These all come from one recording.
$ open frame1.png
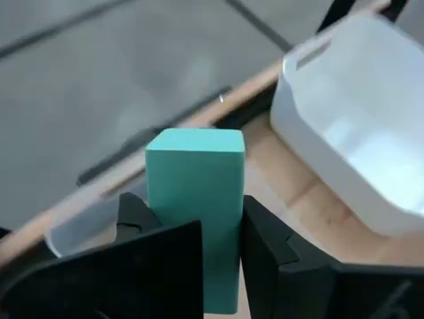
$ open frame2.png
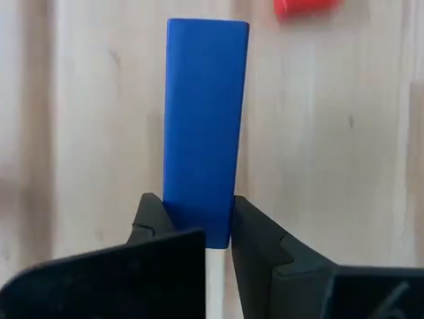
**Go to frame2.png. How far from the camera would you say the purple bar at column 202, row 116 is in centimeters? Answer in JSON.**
{"result_cm": 8.5}

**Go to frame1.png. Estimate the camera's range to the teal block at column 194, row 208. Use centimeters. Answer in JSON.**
{"result_cm": 8.4}

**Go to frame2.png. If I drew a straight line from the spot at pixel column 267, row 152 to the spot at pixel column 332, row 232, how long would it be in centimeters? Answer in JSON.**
{"result_cm": 5.5}

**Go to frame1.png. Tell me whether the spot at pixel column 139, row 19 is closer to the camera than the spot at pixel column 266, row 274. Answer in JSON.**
{"result": false}

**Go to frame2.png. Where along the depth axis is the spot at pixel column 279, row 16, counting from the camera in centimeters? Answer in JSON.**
{"result_cm": 14.9}

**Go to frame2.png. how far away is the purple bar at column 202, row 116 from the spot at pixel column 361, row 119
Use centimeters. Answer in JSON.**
{"result_cm": 10.7}

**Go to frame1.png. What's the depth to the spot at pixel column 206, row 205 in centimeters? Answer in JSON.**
{"result_cm": 8.4}

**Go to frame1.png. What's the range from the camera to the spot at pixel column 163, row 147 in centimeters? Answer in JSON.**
{"result_cm": 8.3}

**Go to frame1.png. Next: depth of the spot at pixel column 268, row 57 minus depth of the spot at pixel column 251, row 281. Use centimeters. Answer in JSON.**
{"result_cm": 141.9}

